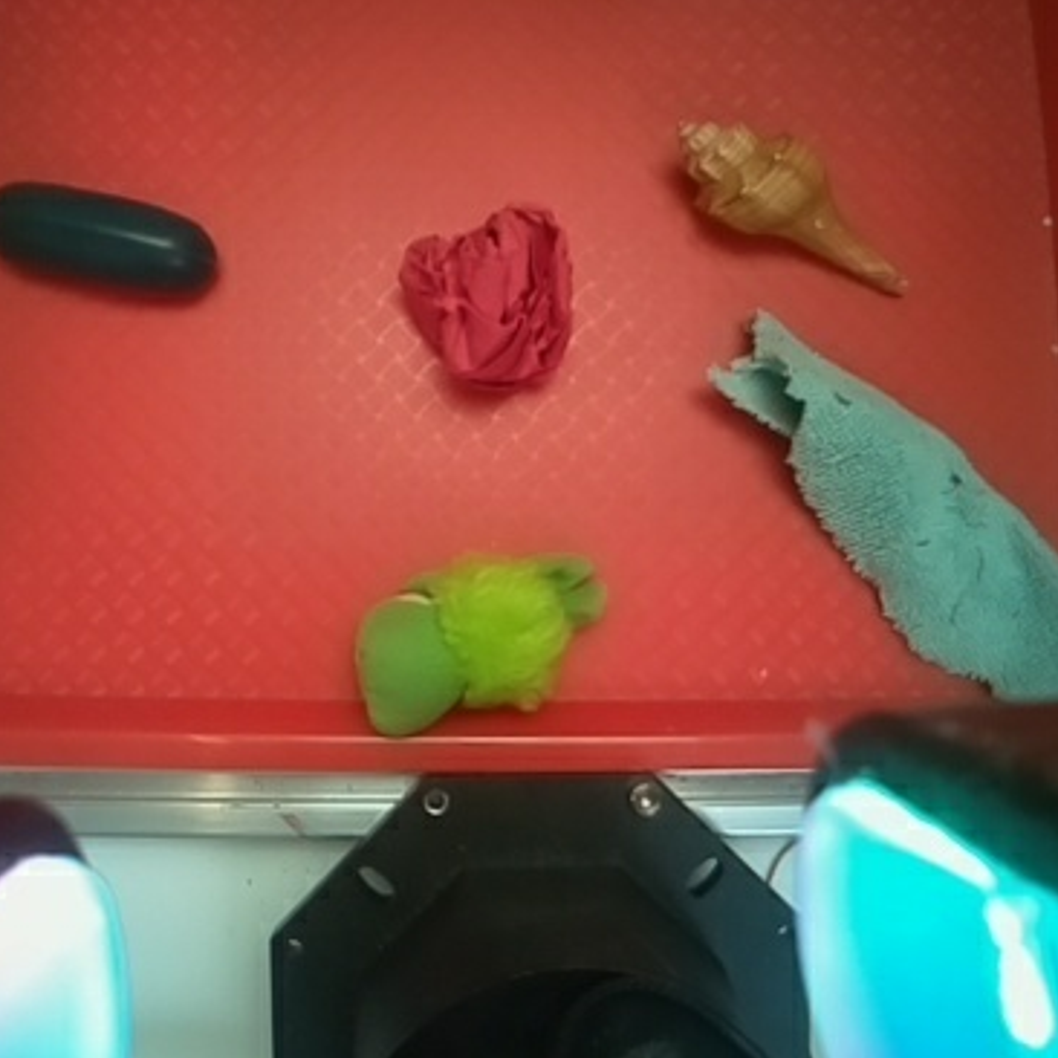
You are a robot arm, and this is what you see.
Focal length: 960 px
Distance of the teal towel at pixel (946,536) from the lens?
Looks like 0.278 metres.
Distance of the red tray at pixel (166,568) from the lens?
Looks like 0.285 metres.
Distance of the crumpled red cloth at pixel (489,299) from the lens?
Looks like 0.274 metres.
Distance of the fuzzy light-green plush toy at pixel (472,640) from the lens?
Looks like 0.255 metres.
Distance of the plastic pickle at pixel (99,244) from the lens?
Looks like 0.275 metres.
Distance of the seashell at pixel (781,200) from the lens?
Looks like 0.283 metres.
